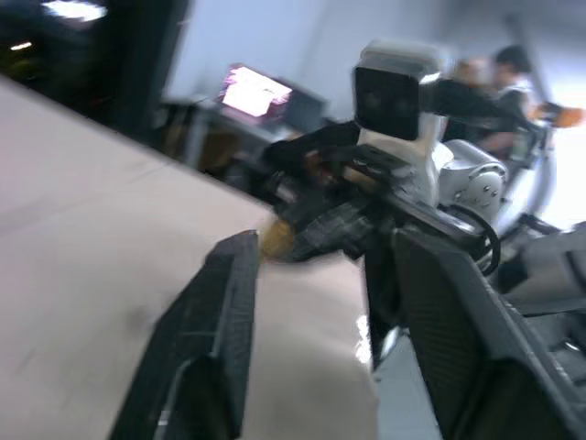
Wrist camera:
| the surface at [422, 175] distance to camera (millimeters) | 225 |
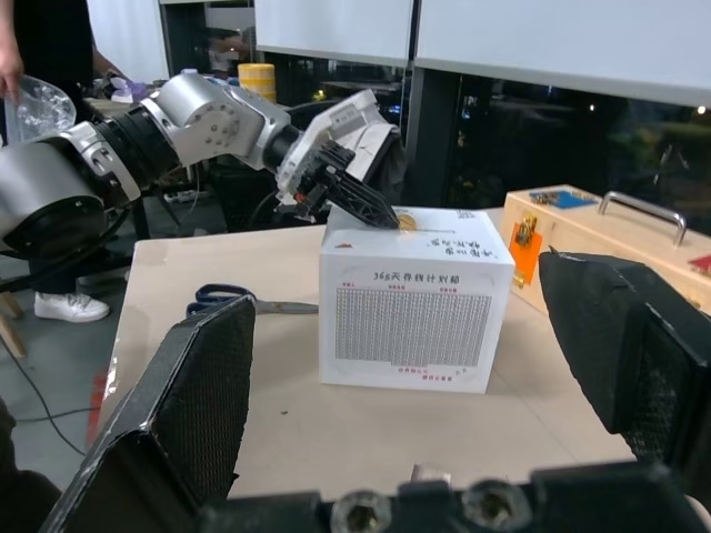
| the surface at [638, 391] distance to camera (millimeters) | 70 |
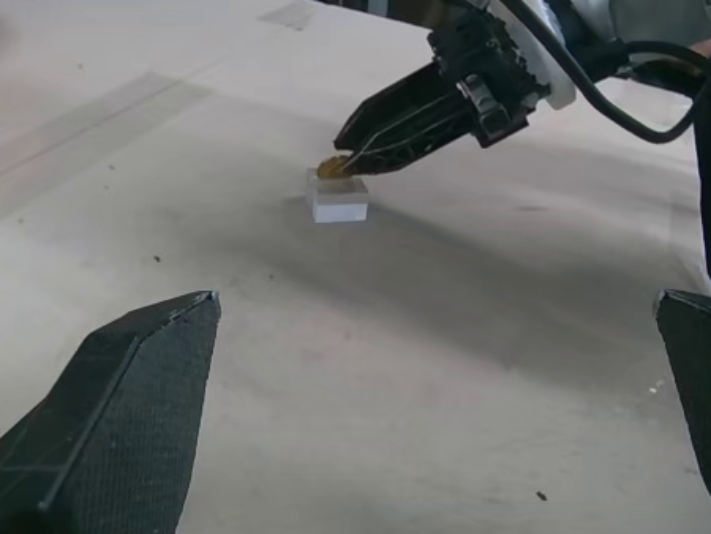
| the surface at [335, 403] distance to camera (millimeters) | 244 |
